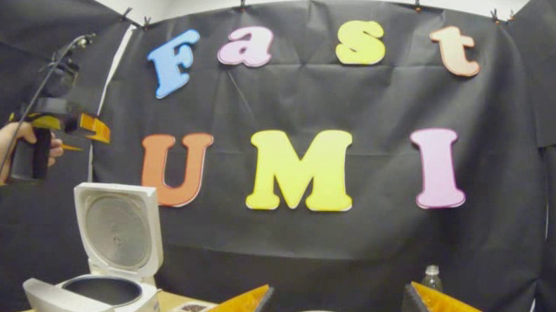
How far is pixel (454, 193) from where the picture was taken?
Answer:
About 29.4 in
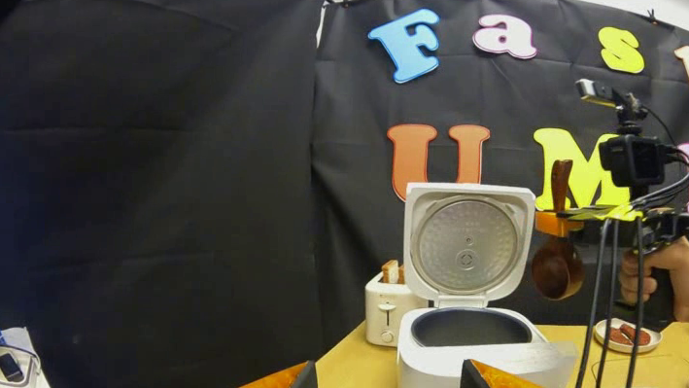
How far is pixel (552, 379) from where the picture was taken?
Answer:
About 8.4 in
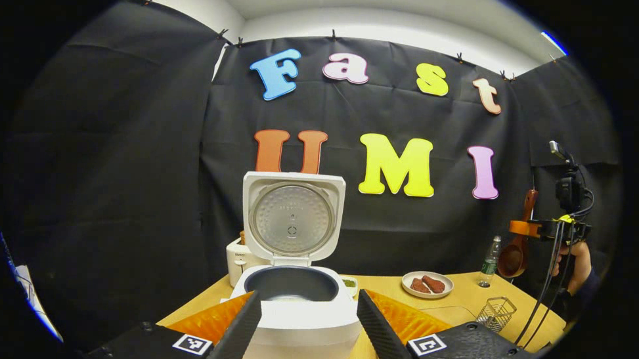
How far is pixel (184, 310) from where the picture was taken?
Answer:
About 14.1 in
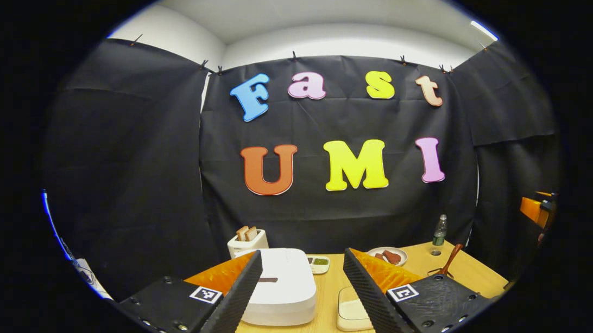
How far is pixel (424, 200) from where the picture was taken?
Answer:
About 30.7 in
